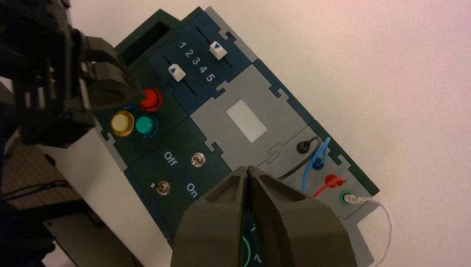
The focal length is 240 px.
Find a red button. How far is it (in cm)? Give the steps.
Position in the image: (151, 104)
Endpoints: (150, 112), (155, 88)
Span in pixels = sqrt((155 - 150)^2 + (112 - 88)^2) = 25 px
Real span: about 3.1 cm
Distance = focal length * real span / span in pixels = 240 * 3.1 / 25 = 29.8 cm
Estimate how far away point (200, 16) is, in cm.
30.8
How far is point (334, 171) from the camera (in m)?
0.254
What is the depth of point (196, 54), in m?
0.301
